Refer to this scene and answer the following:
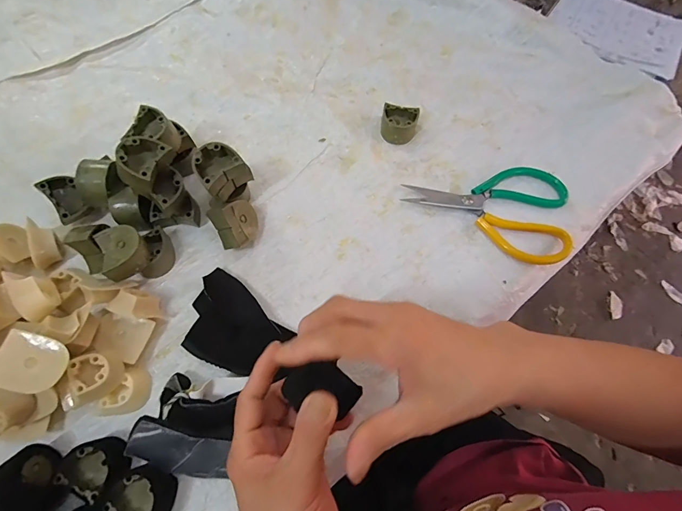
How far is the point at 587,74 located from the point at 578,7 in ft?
0.466

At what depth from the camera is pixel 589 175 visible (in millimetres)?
451

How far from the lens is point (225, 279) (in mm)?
373

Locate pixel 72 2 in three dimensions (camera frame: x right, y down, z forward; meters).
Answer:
(-0.383, -0.360, 0.513)

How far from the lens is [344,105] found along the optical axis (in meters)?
0.478

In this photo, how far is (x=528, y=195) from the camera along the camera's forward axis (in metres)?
0.427

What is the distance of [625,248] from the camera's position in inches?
46.39

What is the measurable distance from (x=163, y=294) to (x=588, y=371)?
14.86 inches

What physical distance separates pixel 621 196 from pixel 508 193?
0.483 ft

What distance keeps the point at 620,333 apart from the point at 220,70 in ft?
4.071

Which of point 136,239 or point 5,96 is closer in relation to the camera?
point 136,239

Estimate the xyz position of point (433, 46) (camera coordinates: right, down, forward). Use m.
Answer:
(0.131, -0.294, 0.508)

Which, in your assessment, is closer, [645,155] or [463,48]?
[645,155]

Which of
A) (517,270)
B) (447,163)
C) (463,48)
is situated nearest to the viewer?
(517,270)

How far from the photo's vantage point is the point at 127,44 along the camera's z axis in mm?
494

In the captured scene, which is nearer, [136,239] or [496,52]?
[136,239]

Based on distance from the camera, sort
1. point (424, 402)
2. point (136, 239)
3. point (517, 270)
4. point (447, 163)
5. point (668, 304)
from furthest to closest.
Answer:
1. point (668, 304)
2. point (447, 163)
3. point (517, 270)
4. point (136, 239)
5. point (424, 402)

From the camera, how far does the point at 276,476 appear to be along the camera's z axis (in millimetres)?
219

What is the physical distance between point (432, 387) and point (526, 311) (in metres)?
0.985

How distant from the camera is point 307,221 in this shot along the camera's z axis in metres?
0.418

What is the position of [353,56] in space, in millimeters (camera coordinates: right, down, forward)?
(18, -282, 512)

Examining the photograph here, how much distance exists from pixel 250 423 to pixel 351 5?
1.908 feet

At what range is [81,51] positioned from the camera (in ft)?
1.582
